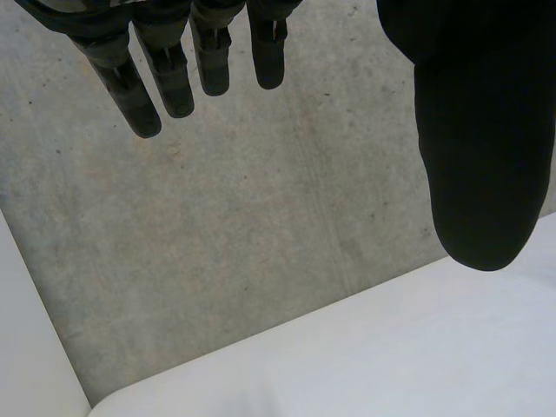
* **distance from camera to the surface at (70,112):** 613 mm.
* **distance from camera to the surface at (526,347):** 441 mm.
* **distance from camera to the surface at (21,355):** 536 mm.
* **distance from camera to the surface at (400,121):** 734 mm.
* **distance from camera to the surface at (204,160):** 665 mm.
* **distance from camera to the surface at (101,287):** 652 mm.
